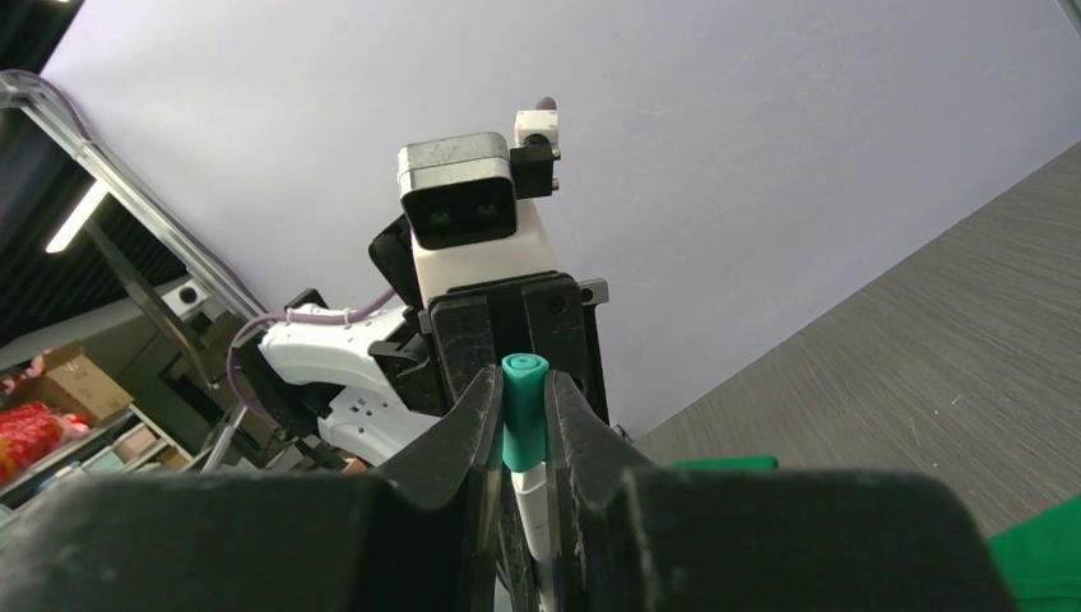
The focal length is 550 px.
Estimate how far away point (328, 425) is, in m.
0.52
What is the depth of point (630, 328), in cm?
77.3
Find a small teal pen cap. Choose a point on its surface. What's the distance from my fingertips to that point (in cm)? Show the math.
Where the fingertips would meet: pixel (522, 379), depth ≈ 14.9 cm
Small teal pen cap: pixel (523, 366), depth ≈ 14.0 cm
Ahead = object depth − fingertip depth = 14.0 − 14.9 = -0.9 cm
Right of the fingertips ≈ 0.0 cm
Down from the fingertips ≈ -0.4 cm
Straight-line distance = √(ahead² + right² + down²) = √((-0.9)² + 0.0² + (-0.4)²) = 1.0 cm
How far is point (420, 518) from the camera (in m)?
0.04
